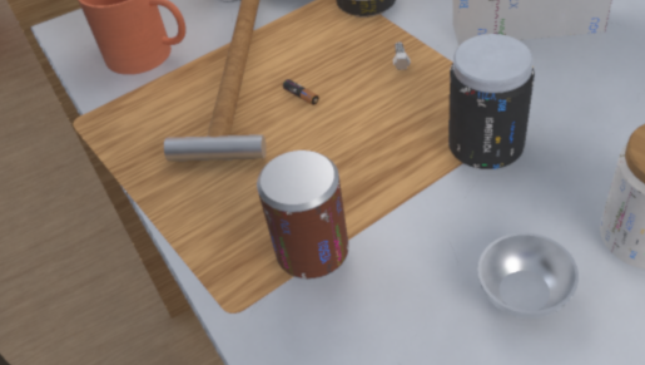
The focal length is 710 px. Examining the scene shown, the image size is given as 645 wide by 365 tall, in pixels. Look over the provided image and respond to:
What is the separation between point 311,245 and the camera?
652 millimetres

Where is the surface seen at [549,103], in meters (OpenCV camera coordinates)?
(0.269, -0.094, 0.829)

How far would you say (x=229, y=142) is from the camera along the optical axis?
805mm

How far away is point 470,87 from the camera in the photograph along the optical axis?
694mm

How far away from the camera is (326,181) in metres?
0.63

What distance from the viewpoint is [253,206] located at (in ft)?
2.53

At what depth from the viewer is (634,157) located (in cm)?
59.4

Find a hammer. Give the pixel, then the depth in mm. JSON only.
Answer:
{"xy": [226, 100], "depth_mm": 856}

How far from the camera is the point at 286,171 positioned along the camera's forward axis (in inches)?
25.40

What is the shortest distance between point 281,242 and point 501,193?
246 millimetres

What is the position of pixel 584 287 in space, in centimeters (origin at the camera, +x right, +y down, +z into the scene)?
(24.8, 9.9, 65.1)

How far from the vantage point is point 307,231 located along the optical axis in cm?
63.7
